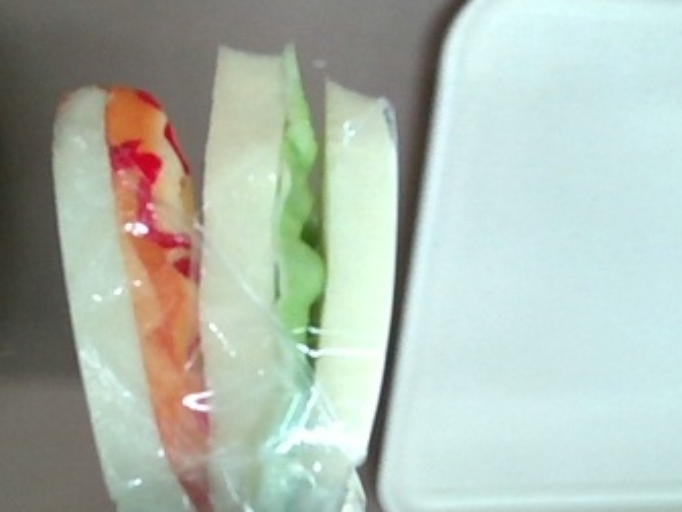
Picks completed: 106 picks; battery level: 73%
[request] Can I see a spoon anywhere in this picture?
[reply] No, there's no spoon.
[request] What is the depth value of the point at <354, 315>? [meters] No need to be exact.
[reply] It's roughly 0.13 metres from the lens.
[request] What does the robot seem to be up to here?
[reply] It may be about to move a wrapped sandwich onto or near a white tray.
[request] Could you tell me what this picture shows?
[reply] A sandwich with green and orange-red fillings, wrapped in clear plastic, lies on a brownish-grey surface beside a pale, tray-like object with rounded corners.
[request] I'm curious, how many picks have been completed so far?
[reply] 106 picks
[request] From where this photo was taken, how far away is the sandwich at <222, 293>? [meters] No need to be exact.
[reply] 0.12 metres from the camera.
